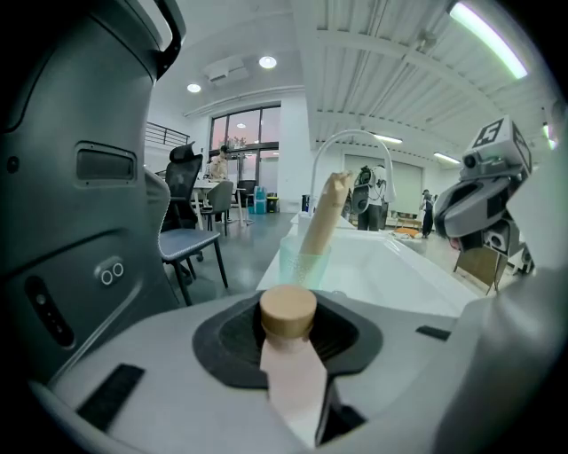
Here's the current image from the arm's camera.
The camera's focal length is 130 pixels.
Give the depth of the spot at pixel [334, 153] relative to the camera. In m, please. Number only.
4.15
How far does the tan tube at [322, 216] sit from the spot at pixel [405, 271] in m? Number only.
0.40
Estimate the camera's range to the spot at pixel [323, 175]. In m, please. Number only.
4.37
